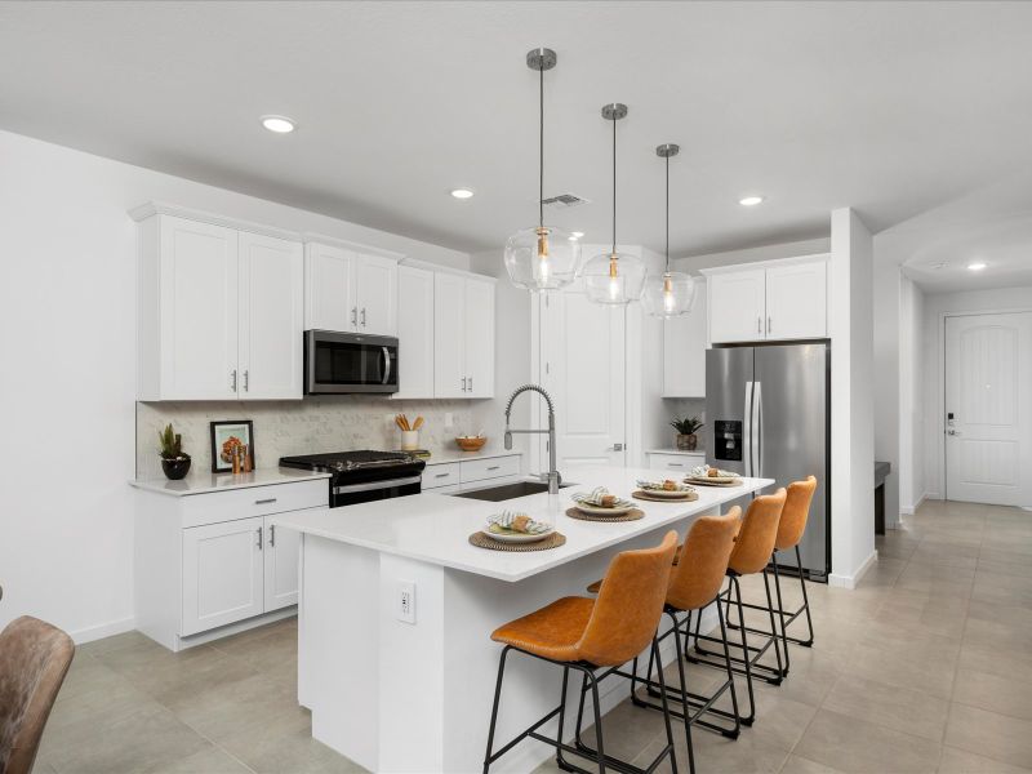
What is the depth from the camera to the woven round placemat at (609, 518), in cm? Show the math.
Edges: (565, 514), (644, 515)
Actual size across the view ≈ 31.2 cm
Apparent size = √((644 − 565)² + (515 − 514)²) = 79 px
Focal length ≈ 630 px
Distance = focal length × actual size / apparent size = 630 × 31.2 / 79 = 248.8 cm
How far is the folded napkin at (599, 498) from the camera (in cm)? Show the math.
Edges: (572, 498), (633, 503)
Actual size across the view ≈ 24.3 cm
Apparent size = √((633 − 572)² + (503 − 498)²) = 61 px
Distance = focal length × actual size / apparent size = 630 × 24.3 / 61 = 251.0 cm
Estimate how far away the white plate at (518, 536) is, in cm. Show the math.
Edges: (480, 533), (555, 533)
Actual size across the view ≈ 23.6 cm
Apparent size = 555 − 480 = 75 px
Distance = focal length × actual size / apparent size = 630 × 23.6 / 75 = 198.2 cm
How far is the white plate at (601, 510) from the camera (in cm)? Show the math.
Edges: (573, 507), (636, 509)
Actual size across the view ≈ 24.6 cm
Apparent size = √((636 − 573)² + (509 − 507)²) = 63 px
Distance = focal length × actual size / apparent size = 630 × 24.6 / 63 = 246.0 cm
